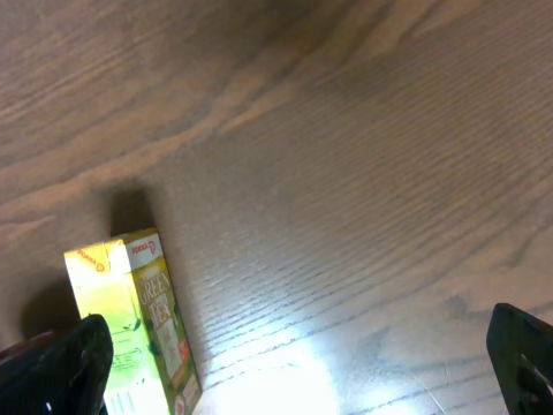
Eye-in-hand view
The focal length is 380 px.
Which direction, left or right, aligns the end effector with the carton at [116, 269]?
left
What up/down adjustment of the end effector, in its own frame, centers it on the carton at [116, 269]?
down 5.5 cm
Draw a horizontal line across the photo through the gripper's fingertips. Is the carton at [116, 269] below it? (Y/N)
N
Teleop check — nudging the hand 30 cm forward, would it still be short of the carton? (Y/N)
N
